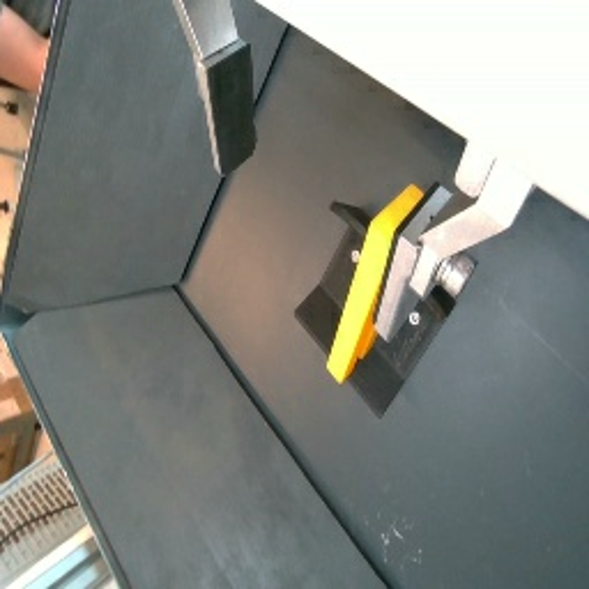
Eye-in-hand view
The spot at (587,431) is 0.000 m above the table.
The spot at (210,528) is 0.085 m above the table.
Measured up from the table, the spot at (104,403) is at 0.104 m.
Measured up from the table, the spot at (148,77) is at 0.085 m.
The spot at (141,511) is 0.119 m above the table.
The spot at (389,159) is 0.000 m above the table.
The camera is 0.372 m above the table.
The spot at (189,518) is 0.094 m above the table.
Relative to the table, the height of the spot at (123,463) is 0.114 m.
